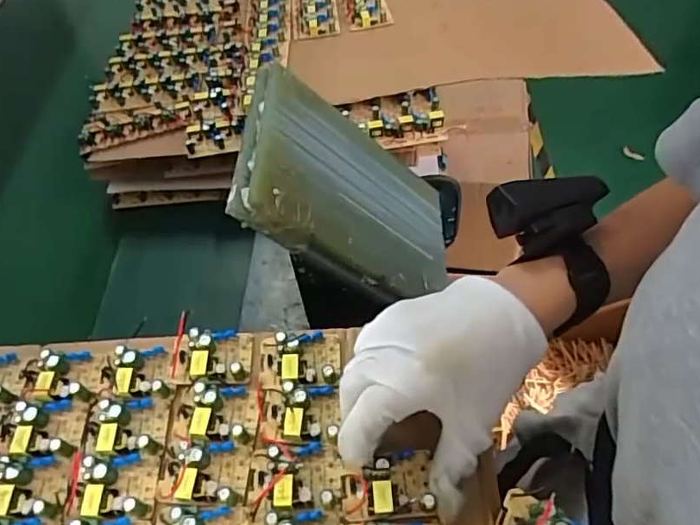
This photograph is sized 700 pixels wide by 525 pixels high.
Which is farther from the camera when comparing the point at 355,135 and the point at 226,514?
the point at 355,135

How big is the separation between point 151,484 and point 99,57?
1.44 m

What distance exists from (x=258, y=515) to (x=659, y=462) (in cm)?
20.1

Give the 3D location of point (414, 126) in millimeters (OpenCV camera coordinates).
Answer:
(72, -151, 625)

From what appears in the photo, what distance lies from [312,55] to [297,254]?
35.8cm

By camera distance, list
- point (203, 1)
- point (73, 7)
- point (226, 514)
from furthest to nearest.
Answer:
1. point (73, 7)
2. point (203, 1)
3. point (226, 514)

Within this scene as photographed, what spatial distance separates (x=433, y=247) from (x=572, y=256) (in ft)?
0.87

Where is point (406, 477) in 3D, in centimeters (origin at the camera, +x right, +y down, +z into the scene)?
(3.2, 12.1, 31.6)

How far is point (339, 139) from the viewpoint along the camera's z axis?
1.795ft

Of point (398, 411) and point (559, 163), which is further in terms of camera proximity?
point (559, 163)

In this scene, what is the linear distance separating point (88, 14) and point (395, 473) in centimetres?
144.0

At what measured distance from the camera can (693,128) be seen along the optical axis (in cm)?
31.2

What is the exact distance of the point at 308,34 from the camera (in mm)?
722

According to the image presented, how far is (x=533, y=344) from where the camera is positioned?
31.0 centimetres

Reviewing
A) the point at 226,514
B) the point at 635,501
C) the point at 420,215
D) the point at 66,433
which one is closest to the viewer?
the point at 635,501

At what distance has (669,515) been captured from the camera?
24.8 cm

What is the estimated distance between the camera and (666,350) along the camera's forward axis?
0.24 metres

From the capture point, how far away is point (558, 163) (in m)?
1.76

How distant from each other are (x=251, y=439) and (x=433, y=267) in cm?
29.8

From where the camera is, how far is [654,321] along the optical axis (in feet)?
0.83

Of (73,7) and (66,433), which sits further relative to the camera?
(73,7)

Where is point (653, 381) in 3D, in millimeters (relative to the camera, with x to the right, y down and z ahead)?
(134, 53, 251)

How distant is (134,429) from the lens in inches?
13.43
